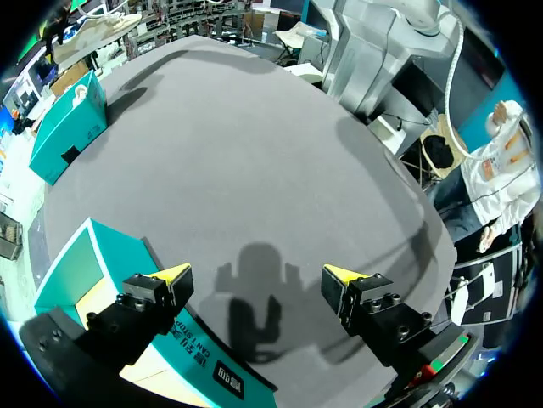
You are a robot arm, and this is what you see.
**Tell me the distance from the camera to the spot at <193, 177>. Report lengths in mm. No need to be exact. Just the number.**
322

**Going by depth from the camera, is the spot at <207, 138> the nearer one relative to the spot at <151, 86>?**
yes

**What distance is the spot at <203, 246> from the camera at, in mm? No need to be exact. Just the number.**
279

